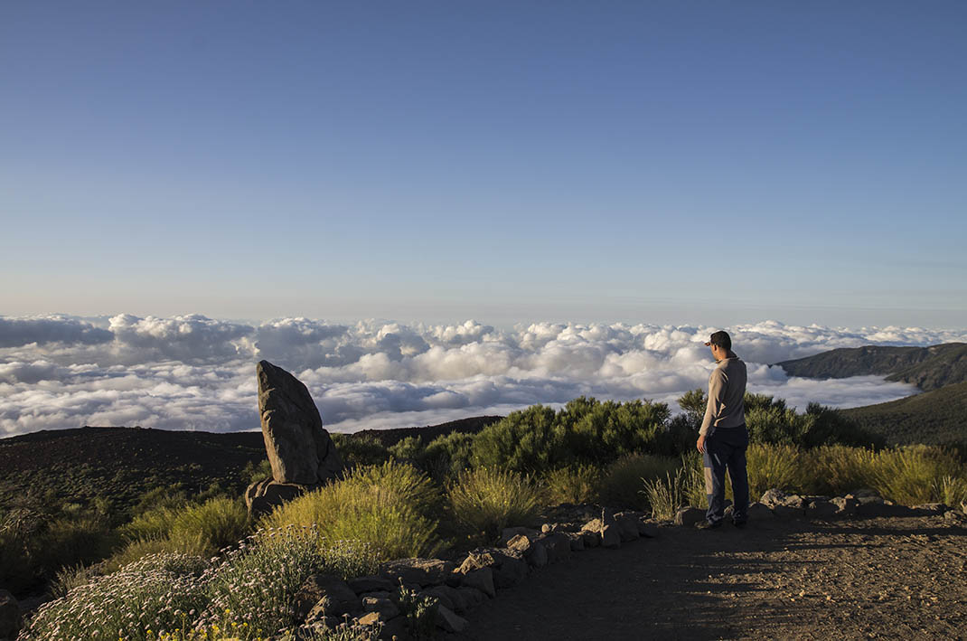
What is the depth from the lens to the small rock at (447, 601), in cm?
545.3
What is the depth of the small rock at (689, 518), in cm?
804.7
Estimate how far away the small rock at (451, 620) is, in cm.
499.2
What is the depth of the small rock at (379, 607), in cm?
484.8
